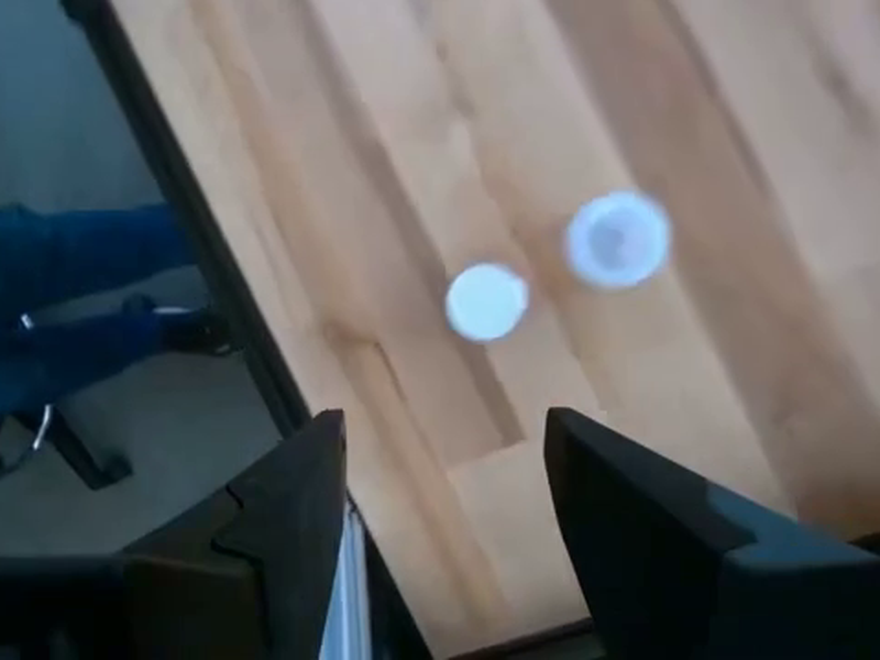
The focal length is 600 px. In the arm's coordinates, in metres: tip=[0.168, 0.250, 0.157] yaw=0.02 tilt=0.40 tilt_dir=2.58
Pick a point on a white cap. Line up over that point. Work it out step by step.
White cap: pixel (486, 301)
Spot straight below the gripper: (547, 321)
Error right in the picture: about -0.016 m
Error up in the picture: about 0.014 m
Picture right, in the arm's axes = (cos(yaw), sin(yaw)) = (cos(0.02), sin(0.02)) = (1.000, 0.020)
Picture up, in the arm's axes = (-sin(yaw), cos(yaw)) = (-0.020, 1.000)
Move = error right * picture right + error up * picture up = -0.016 * (1.000, 0.020) + 0.014 * (-0.020, 1.000) = (-0.016, 0.014) m
Goal = tip + move = (0.168, 0.250) + (-0.016, 0.014) = (0.152, 0.264) m
Length of the move = sqrt((-0.016)^2 + 0.014^2) = 0.021 m
Lined up before the move (within 0.02 m)? 0.021 >= 0.02, so no
